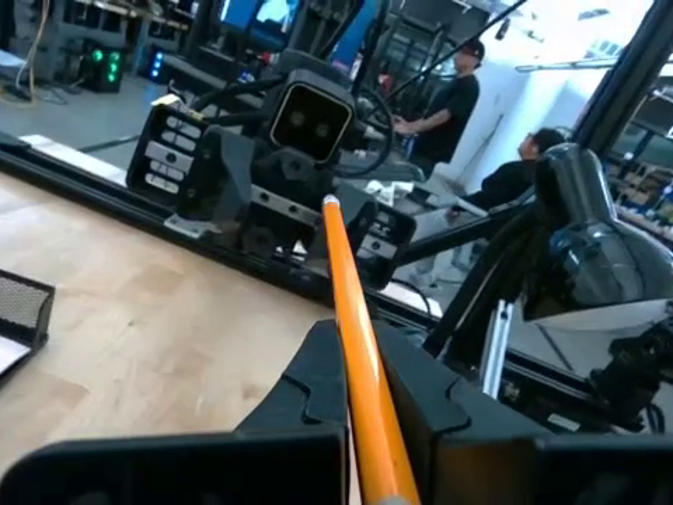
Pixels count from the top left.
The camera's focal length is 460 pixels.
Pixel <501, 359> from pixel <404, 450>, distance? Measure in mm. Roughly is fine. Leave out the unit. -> 555
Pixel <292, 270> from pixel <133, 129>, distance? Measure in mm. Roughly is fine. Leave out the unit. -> 3862
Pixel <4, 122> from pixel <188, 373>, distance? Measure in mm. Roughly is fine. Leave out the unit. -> 3400
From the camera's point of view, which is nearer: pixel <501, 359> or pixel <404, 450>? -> pixel <404, 450>
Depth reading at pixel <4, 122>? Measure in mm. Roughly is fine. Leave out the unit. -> 2904
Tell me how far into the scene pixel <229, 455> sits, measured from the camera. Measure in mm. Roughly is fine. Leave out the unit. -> 34
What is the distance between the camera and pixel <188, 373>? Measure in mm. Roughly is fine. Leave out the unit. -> 401
